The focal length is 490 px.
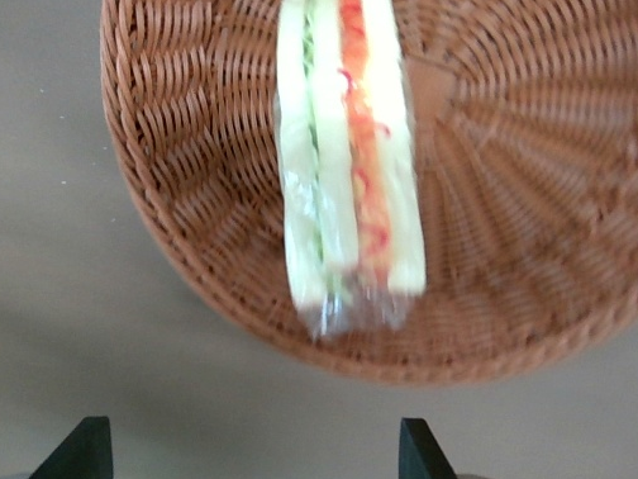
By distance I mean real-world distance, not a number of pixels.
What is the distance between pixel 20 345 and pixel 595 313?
36.0 centimetres

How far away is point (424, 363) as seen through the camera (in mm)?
264

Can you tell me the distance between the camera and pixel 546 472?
1.117 feet

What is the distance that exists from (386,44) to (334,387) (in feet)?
0.735

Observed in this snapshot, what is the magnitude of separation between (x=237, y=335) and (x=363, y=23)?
0.208 meters

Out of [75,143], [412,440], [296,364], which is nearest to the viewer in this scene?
[412,440]

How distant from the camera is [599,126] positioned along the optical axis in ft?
0.832

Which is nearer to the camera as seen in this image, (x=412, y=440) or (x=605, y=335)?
(x=412, y=440)

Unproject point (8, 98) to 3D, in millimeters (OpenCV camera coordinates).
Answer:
(-179, -81, 278)

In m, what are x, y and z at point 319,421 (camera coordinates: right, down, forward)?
(0.000, 0.128, 0.338)

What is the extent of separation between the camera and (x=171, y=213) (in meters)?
0.244

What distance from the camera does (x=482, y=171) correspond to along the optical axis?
0.264 m

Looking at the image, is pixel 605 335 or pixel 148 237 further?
pixel 148 237

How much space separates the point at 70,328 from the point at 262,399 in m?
0.141

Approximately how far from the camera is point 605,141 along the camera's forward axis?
25.5 cm

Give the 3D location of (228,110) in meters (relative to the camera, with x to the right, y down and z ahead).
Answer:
(-0.049, -0.068, 0.264)

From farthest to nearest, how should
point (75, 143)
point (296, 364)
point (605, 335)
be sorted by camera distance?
point (296, 364) > point (75, 143) > point (605, 335)

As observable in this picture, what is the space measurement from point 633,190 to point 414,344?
0.436ft

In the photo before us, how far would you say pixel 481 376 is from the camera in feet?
0.845

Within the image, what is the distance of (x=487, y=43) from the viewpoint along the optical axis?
245 millimetres

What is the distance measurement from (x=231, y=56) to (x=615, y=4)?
18.2cm

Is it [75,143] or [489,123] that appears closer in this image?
[489,123]

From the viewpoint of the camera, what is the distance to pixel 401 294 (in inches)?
6.73
